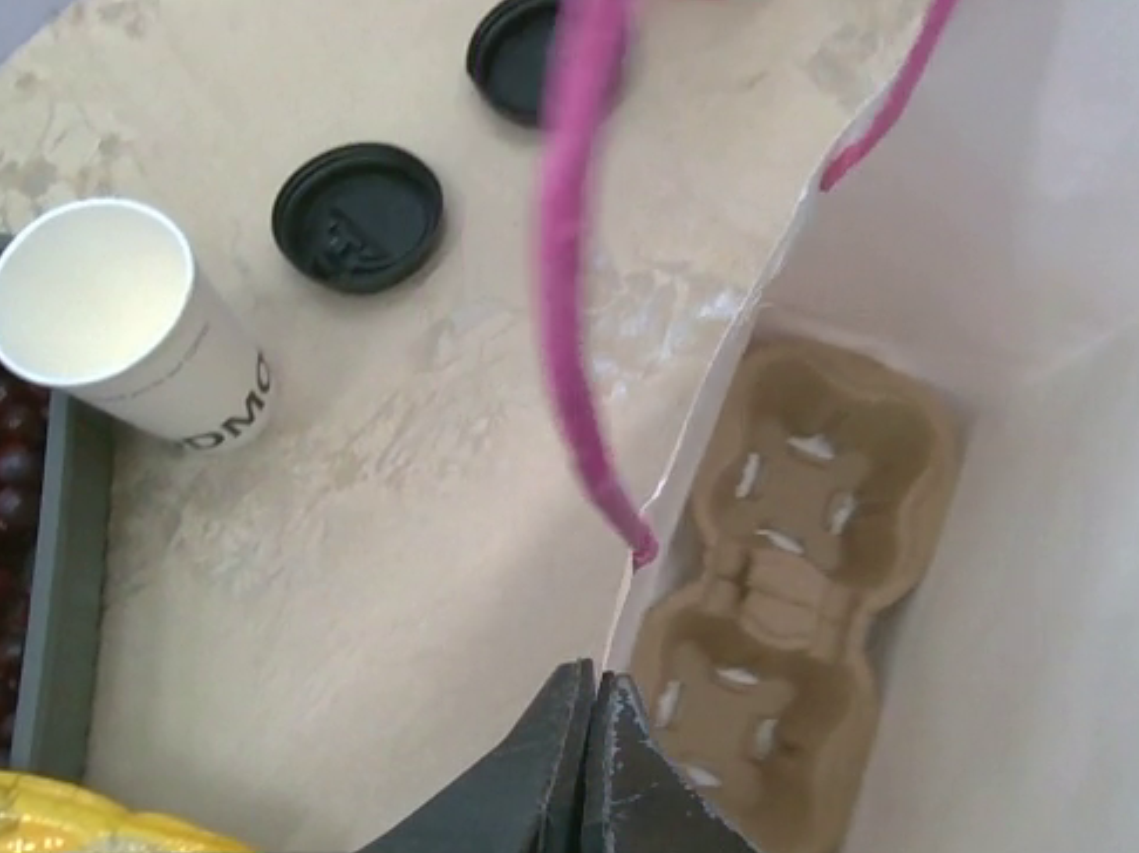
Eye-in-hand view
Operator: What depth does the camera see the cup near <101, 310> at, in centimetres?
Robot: 37.5 cm
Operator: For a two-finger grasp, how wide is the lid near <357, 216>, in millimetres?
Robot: 91 mm
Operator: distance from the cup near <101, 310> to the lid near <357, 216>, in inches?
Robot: 6.4 in
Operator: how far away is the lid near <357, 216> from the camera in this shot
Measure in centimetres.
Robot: 49.8 cm
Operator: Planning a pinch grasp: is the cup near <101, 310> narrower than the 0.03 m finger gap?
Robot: nope
